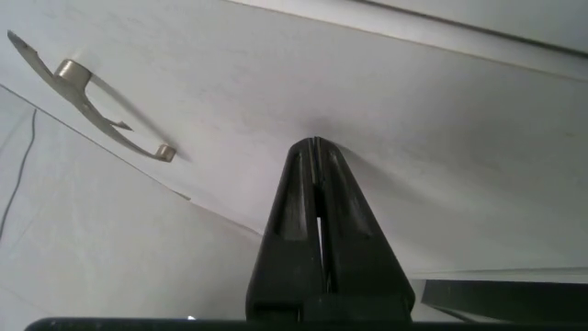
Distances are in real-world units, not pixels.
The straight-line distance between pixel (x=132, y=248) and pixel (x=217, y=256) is 0.275 meters.
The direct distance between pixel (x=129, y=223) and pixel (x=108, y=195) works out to 0.130 meters.
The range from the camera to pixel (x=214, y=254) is 0.904 meters.
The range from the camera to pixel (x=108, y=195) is 1.000 meters.
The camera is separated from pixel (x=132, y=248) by 0.938 meters.
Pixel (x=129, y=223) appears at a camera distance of 0.960 meters.
